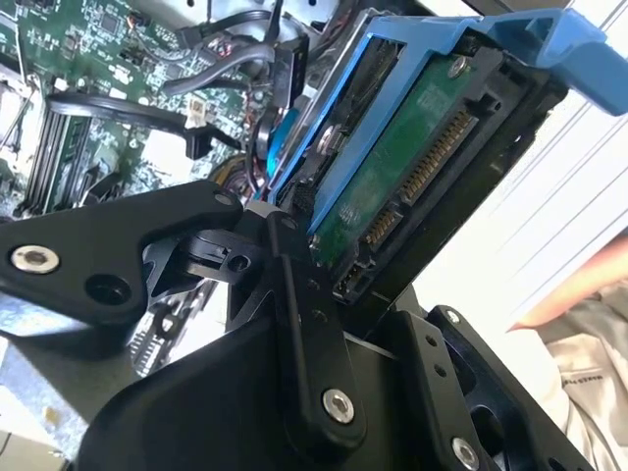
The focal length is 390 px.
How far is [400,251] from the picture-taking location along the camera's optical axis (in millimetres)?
99

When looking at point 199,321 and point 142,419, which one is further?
point 199,321

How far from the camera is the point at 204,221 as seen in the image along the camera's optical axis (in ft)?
0.315

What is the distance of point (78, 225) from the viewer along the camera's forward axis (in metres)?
0.074

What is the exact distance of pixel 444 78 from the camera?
0.316 feet

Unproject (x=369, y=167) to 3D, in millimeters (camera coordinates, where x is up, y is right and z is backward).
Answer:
(20, 17, -115)

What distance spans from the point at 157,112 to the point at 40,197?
25.8 centimetres

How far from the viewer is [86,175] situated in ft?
1.212

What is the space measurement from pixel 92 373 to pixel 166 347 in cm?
37.8

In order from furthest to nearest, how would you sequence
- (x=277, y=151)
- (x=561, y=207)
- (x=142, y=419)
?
1. (x=561, y=207)
2. (x=277, y=151)
3. (x=142, y=419)

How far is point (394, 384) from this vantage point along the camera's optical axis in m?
0.085

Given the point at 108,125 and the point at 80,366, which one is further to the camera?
the point at 108,125

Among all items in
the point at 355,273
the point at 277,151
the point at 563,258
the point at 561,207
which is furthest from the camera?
the point at 563,258

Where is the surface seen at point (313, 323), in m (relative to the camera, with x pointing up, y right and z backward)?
(-0.018, 0.000, -0.079)

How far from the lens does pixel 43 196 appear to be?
14.85 inches

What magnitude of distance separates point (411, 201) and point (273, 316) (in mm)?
43

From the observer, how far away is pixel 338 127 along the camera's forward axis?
147mm

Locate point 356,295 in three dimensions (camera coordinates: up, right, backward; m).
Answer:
(-0.017, 0.012, -0.106)

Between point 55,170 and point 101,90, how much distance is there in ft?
0.267

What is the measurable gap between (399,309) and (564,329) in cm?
69.3

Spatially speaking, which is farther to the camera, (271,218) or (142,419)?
(271,218)

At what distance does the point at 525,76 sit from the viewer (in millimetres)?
80

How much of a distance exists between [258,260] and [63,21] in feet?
1.090
